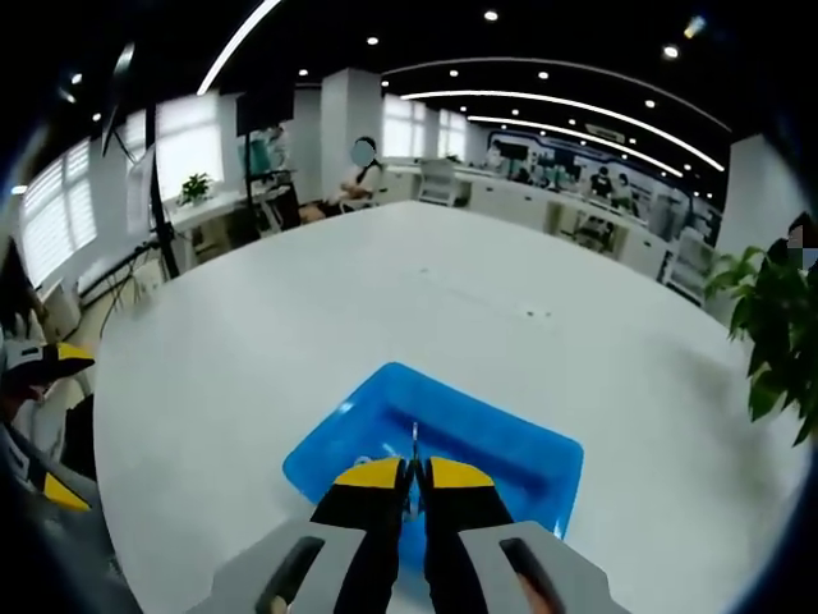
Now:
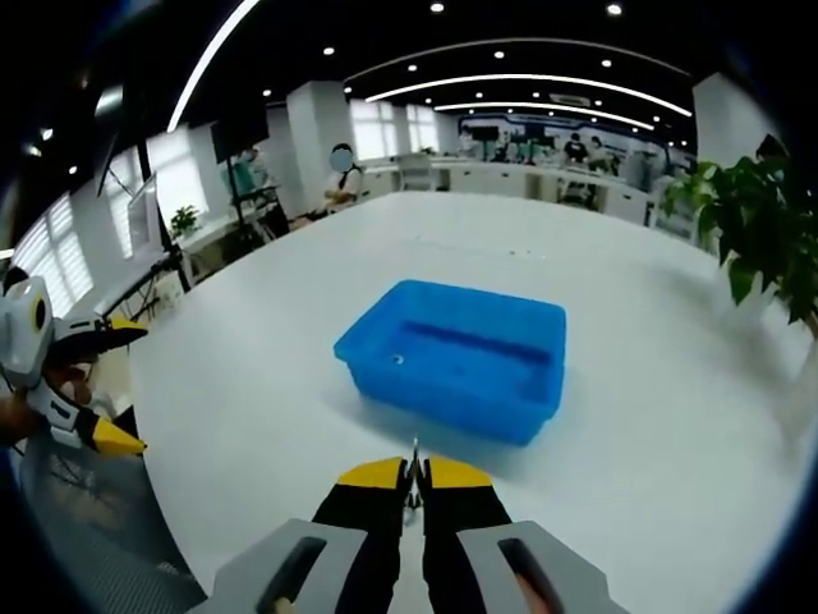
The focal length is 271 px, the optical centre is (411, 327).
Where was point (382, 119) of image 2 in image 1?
[414, 119]
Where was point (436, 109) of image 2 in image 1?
[469, 118]
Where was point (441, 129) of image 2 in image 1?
[471, 140]
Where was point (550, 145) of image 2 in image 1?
[576, 173]
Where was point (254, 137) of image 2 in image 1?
[280, 116]
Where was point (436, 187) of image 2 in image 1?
[455, 198]
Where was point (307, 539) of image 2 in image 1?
on the gripper
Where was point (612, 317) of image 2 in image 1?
[626, 424]
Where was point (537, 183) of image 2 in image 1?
[558, 212]
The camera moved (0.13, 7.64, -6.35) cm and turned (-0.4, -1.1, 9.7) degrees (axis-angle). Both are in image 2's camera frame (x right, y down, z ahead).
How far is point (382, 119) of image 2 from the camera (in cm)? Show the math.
In image 1: (414, 119)
Lens distortion: too large to triangulate
Estimated depth ≈ 445.1 cm
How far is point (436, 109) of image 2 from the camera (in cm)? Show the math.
In image 1: (469, 118)
Lens distortion: too large to triangulate
Estimated depth ≈ 476.3 cm
